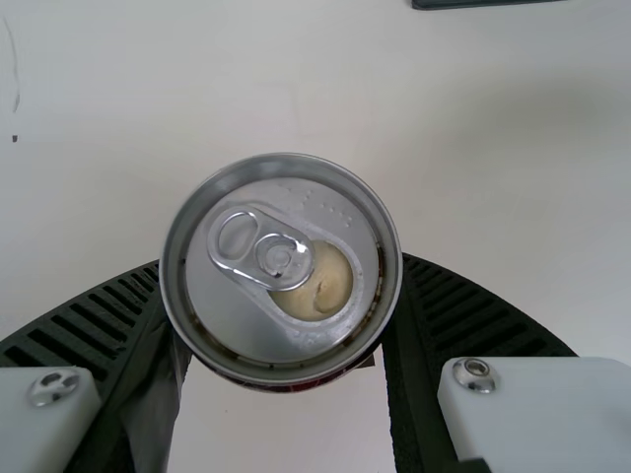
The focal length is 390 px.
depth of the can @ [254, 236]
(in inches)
It's 4.0 in away.
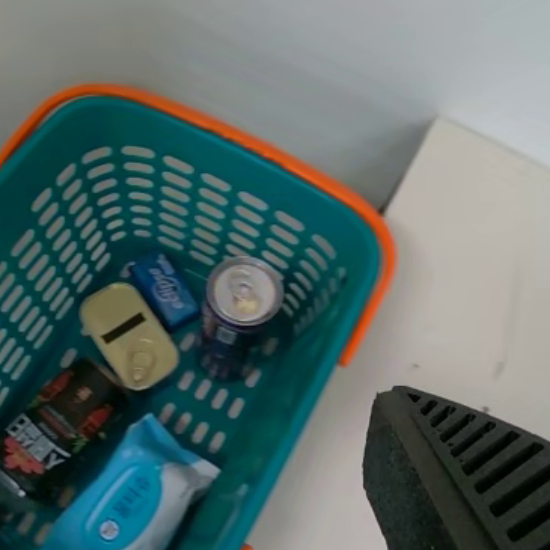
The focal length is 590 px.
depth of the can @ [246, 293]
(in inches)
It's 16.9 in away.
